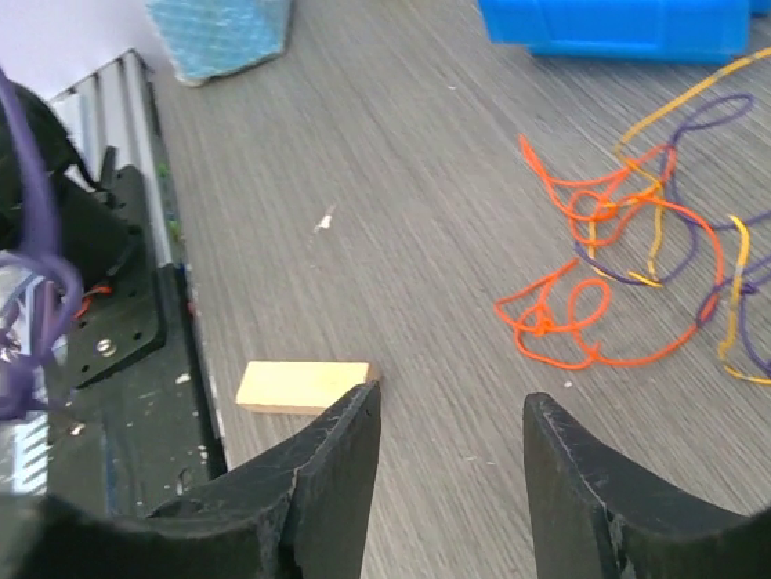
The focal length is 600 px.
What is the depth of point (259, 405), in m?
0.314
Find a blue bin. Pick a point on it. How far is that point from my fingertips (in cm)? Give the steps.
Where the fingertips would meet: pixel (448, 401), depth: about 14.9 cm
Blue bin: pixel (670, 31), depth: about 31.2 cm
Forward = object depth - fingertip depth = 31.2 - 14.9 = 16.3 cm
Right of the fingertips: about 11.4 cm
Down from the fingertips: about -17.6 cm
Straight-line distance = sqrt(forward^2 + right^2 + down^2) = sqrt(16.3^2 + 11.4^2 + (-17.6)^2) = 26.6 cm
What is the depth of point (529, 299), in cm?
30.2
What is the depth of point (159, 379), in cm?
35.9
